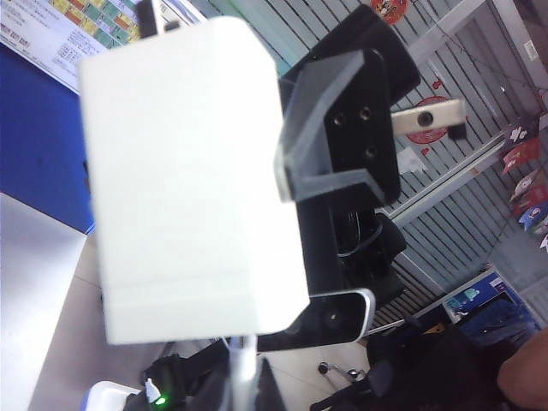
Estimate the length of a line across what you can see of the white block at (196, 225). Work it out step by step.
Actual span ≈ 6.7 cm
Edge pixels: (175, 30), (209, 336)
Apparent span = √((209 − 175)² + (336 − 30)²) = 308 px
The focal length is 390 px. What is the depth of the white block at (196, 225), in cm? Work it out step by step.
Distance from the camera = focal length × actual span ÷ apparent span = 390 × 6.7 ÷ 308 = 8.5 cm
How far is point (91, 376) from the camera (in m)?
0.60
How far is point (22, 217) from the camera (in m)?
0.67
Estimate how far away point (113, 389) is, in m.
0.61
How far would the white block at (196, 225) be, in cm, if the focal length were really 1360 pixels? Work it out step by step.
Distance from the camera = focal length × actual span ÷ apparent span = 1360 × 6.7 ÷ 308 = 29.6 cm
